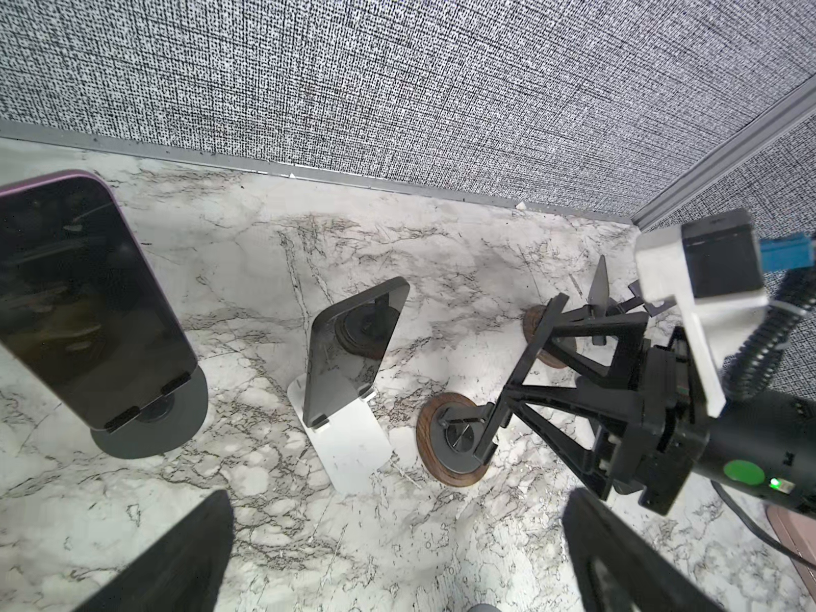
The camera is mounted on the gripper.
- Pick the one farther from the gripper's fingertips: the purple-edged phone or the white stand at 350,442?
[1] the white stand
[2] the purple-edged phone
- [1] the white stand
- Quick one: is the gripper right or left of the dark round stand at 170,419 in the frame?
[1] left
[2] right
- [2] right
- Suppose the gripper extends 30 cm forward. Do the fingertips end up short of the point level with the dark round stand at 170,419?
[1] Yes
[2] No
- [2] No
